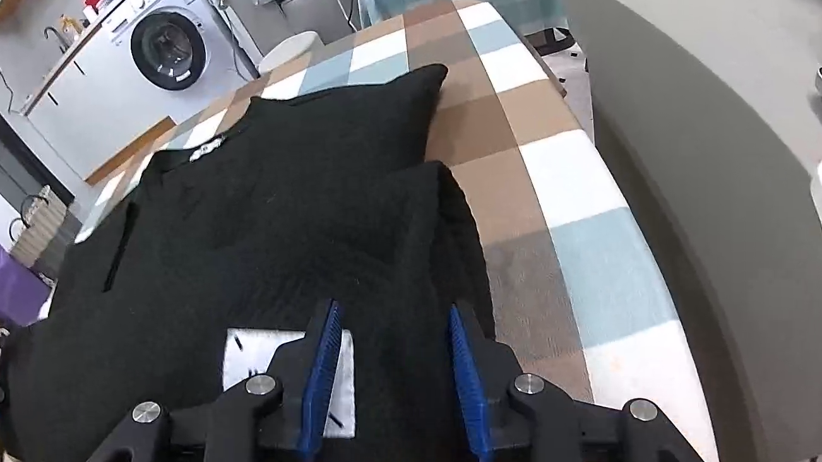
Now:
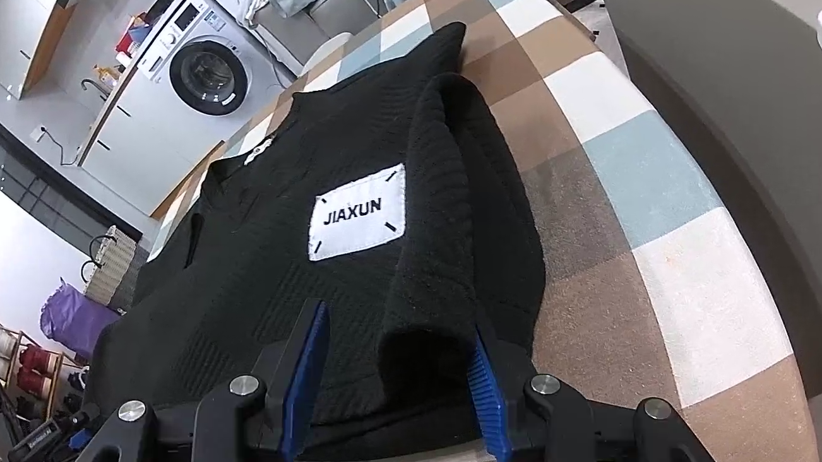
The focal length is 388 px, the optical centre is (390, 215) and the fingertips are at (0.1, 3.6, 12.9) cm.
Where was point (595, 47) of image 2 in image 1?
[576, 122]
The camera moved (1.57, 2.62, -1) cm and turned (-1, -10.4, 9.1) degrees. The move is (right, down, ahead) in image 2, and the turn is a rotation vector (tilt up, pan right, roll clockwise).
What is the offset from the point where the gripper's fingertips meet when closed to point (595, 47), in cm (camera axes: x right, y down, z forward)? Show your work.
In image 1: (576, 122)
Lens distortion: too large to triangulate
Depth by eye ≈ 22.2 cm
Right of the camera ≈ 14.1 cm
Down from the camera ≈ -11.6 cm
Offset = (right, down, depth) - fingertips = (14.1, -11.6, 22.2) - (0.1, 3.6, 12.9) = (14.0, -15.2, 9.3) cm
Between the fingers? no
